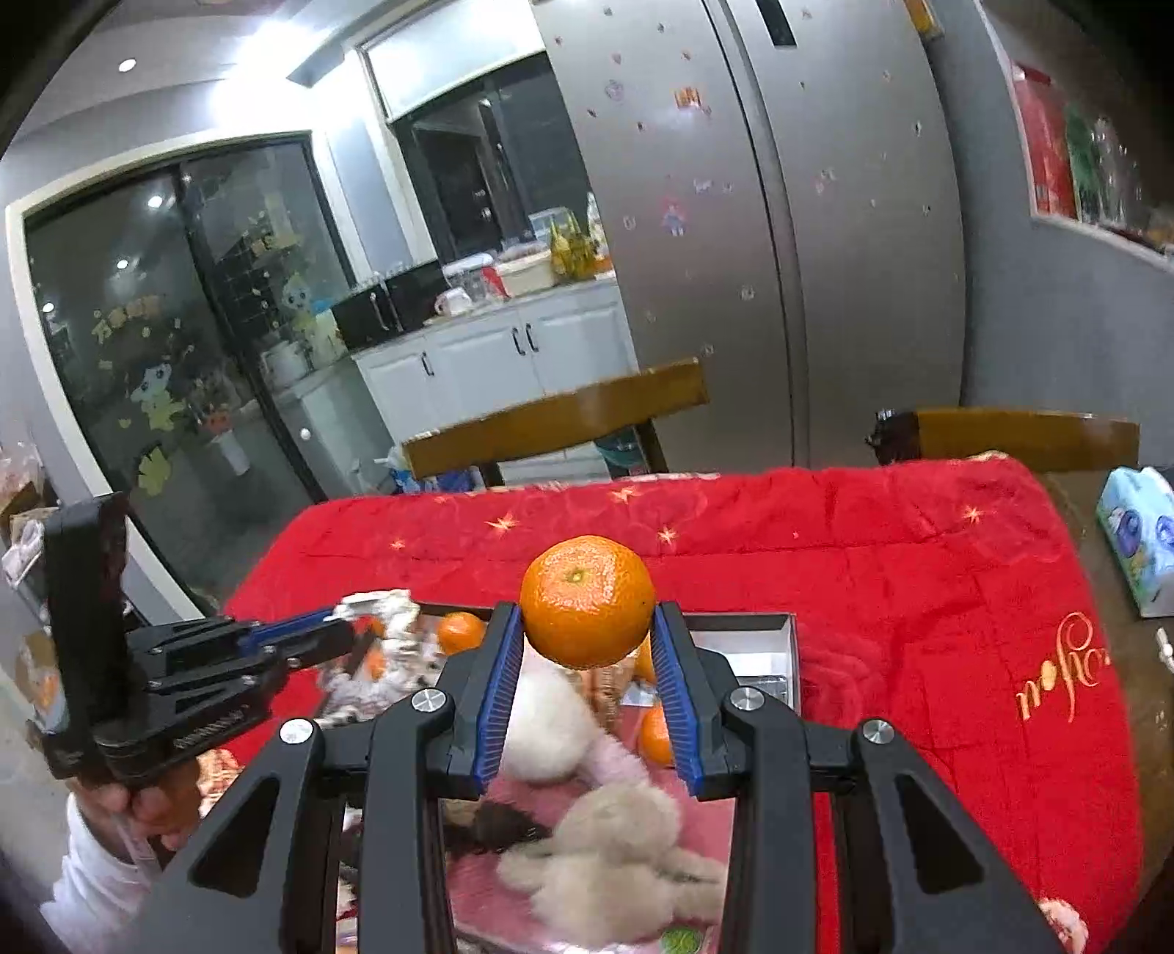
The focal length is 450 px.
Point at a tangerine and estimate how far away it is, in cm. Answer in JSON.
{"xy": [588, 602], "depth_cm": 11.0}
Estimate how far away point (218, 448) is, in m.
1.317
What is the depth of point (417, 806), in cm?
5.2
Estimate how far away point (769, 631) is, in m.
0.248
